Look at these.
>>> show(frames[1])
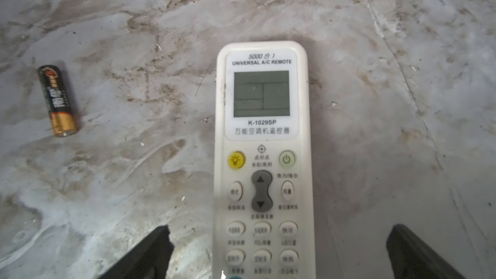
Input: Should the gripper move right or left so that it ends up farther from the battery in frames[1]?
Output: Right
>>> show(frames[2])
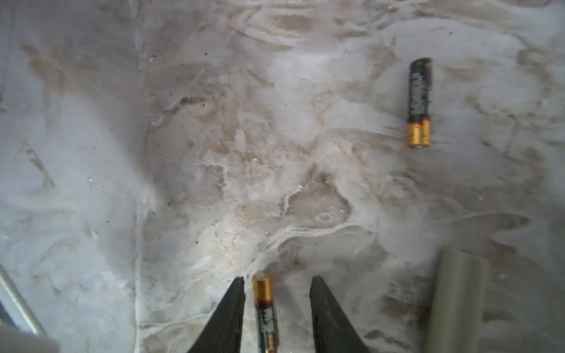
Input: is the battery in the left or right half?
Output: Right
